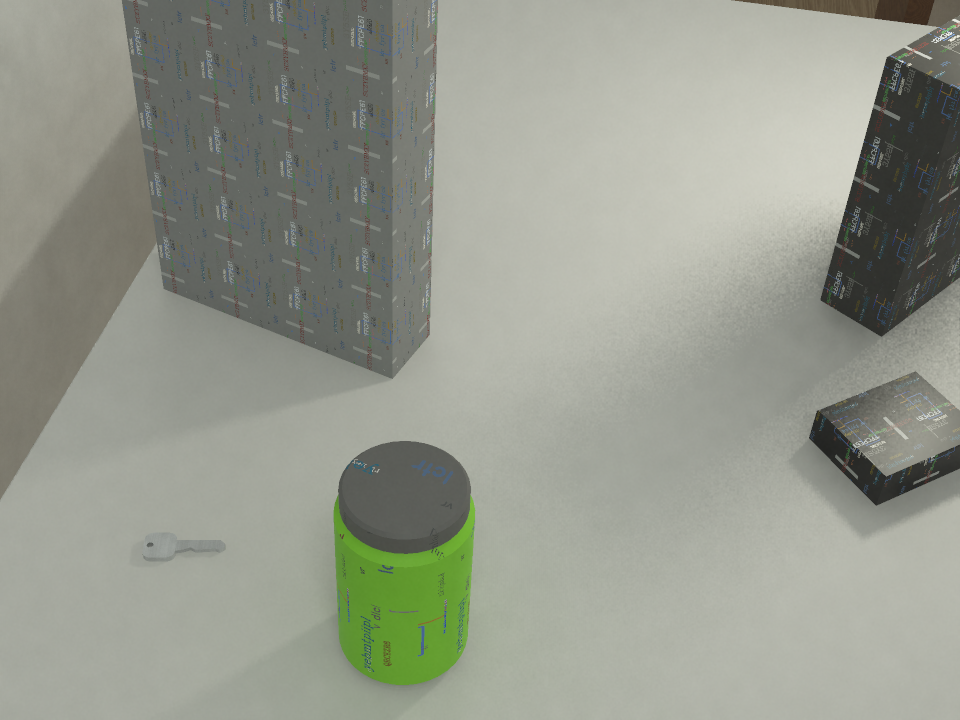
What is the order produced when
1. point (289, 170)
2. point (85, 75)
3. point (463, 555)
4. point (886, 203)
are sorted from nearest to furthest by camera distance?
1. point (463, 555)
2. point (289, 170)
3. point (886, 203)
4. point (85, 75)

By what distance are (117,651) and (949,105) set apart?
2.009 feet

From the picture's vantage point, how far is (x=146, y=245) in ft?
4.58

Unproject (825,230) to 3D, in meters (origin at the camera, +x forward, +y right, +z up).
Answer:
(1.105, 0.278, 0.104)

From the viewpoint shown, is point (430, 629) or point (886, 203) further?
point (886, 203)

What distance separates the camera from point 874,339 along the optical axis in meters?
1.01

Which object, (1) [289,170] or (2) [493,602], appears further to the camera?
(1) [289,170]

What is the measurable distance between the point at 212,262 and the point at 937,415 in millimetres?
507

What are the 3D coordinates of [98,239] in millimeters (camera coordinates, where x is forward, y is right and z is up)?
(1275, -355, 112)

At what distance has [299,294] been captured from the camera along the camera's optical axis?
3.102ft

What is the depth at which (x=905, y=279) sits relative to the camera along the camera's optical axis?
980 millimetres

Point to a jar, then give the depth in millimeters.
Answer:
(403, 561), 694 millimeters

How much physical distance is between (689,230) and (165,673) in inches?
21.70

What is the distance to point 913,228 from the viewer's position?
0.94 metres

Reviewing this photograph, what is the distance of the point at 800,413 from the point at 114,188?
2.271 feet

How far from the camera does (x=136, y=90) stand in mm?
900

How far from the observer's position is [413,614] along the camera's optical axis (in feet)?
2.36

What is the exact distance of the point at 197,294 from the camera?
39.32 inches

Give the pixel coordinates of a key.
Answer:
[172, 546]
